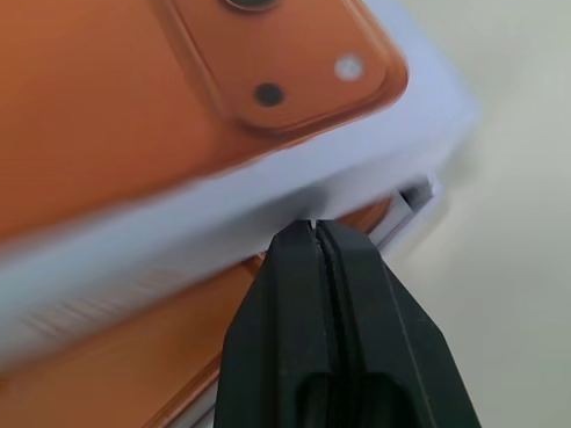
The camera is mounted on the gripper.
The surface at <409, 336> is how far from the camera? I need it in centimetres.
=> 6.4 cm.
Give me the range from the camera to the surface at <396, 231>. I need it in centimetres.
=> 12.1 cm.
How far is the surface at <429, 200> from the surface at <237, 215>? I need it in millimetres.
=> 81 mm.
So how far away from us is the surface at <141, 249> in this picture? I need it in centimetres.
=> 8.0 cm.
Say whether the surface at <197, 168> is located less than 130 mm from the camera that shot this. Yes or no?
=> Yes.
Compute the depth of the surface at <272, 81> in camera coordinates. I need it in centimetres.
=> 9.4 cm.
